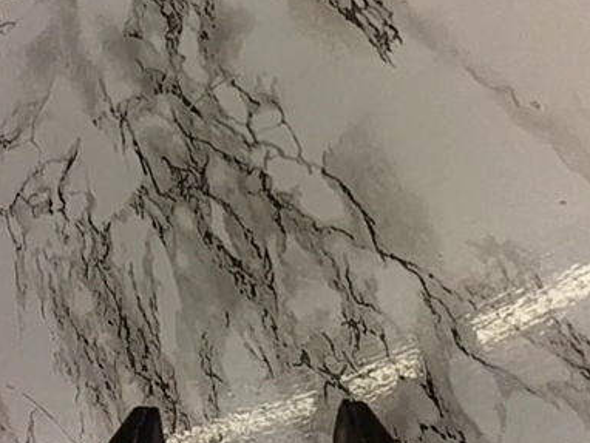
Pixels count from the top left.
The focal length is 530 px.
What's the depth of pixel (121, 209) in this frame (centimeters)? No need to be exact. Say it as you would aloud.
twenty centimetres

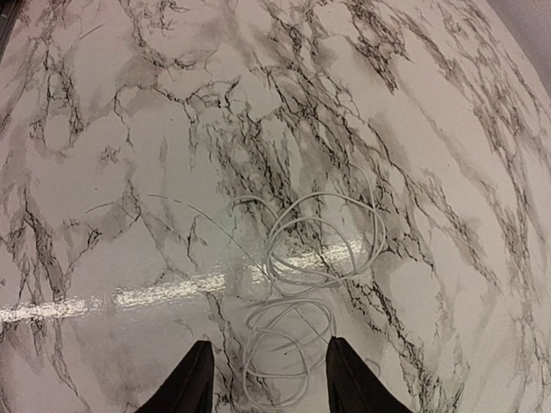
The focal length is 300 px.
What's the depth of pixel (476, 15) in this frame (centimeters)? No need to be exact. Say it as you would aloud.
thirty centimetres

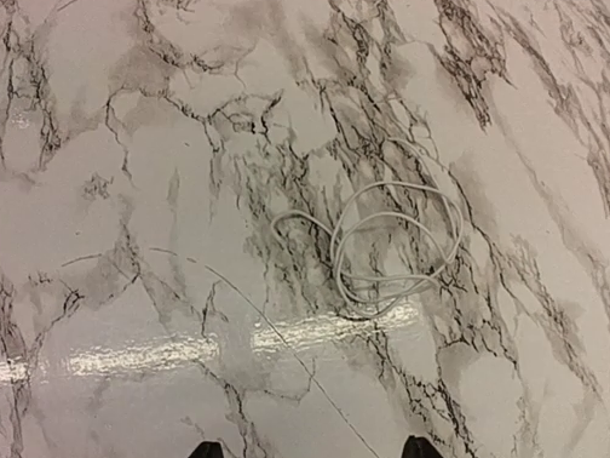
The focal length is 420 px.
What's the depth of pixel (476, 192) in this frame (centimeters)? No need to be exact. Say it as you would aloud.
twenty-four centimetres

